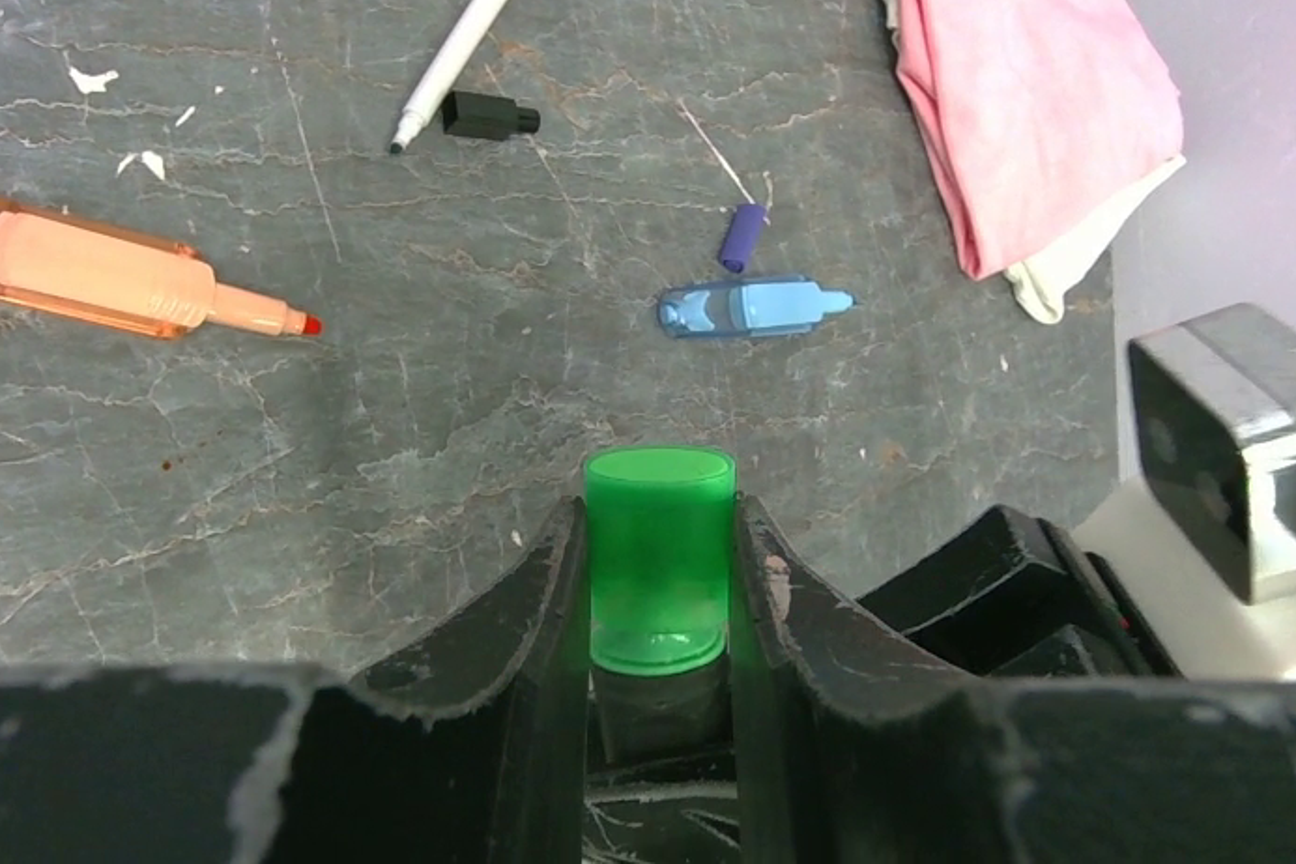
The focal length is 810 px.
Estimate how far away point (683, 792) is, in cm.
16.1
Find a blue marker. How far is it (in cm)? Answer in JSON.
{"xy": [752, 309], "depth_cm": 34.7}
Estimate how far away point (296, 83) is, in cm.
25.2
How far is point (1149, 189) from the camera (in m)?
0.550
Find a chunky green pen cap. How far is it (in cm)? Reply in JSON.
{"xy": [661, 575], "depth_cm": 13.9}
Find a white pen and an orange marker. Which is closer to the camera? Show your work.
White pen: at (453, 57), depth ≈ 27.6 cm
Orange marker: at (94, 275), depth ≈ 20.7 cm
Depths: 20.7 < 27.6
Closer to the camera: orange marker
